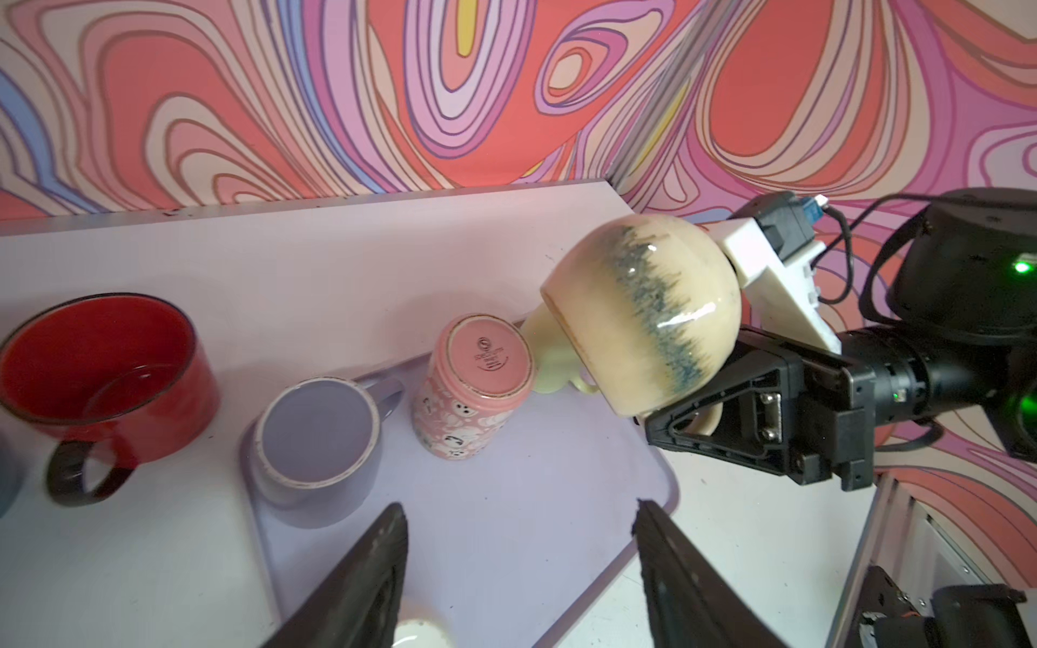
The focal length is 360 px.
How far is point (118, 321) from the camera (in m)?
0.254
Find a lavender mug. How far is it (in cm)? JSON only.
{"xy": [315, 457], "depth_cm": 23.5}
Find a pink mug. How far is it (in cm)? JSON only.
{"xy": [477, 385], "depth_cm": 27.4}
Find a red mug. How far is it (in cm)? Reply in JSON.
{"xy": [106, 374], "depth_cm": 27.4}
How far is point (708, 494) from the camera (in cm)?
44.4
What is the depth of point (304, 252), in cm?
42.1
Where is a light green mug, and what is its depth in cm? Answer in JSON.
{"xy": [559, 365], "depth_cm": 39.3}
